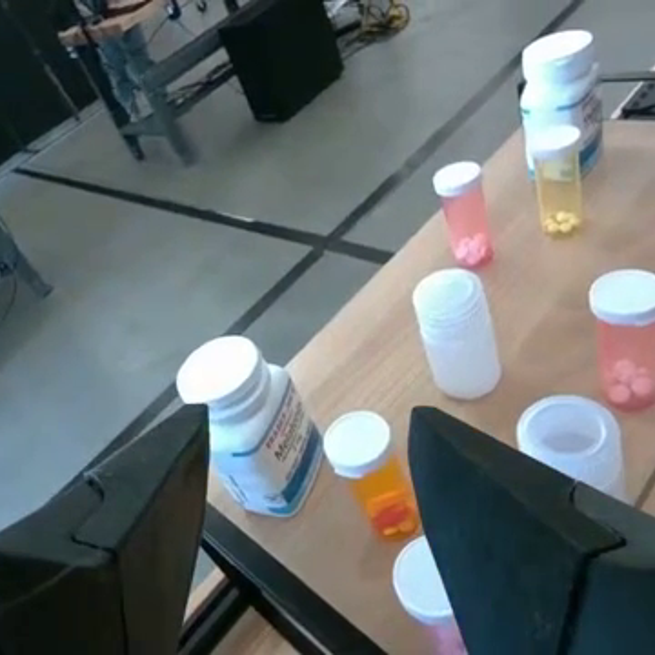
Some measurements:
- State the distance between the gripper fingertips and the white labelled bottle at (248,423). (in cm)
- 14.4 centimeters from the fingertips.
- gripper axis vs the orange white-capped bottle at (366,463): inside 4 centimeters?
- Nope
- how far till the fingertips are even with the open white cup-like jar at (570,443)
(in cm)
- Looks like 8.0 centimeters.
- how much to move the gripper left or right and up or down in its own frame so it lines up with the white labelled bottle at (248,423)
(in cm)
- Aligning the claw with the white labelled bottle at (248,423) in gripper coordinates takes 1.8 centimeters to the left and 6.7 centimeters down.
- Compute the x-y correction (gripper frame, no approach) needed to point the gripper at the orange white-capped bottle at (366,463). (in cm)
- It's 2.7 centimeters to the right and 6.6 centimeters down in the gripper's frame.
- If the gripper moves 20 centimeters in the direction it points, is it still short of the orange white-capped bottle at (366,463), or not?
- Nope
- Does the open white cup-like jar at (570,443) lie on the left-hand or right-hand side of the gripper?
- Right for the open white cup-like jar at (570,443).
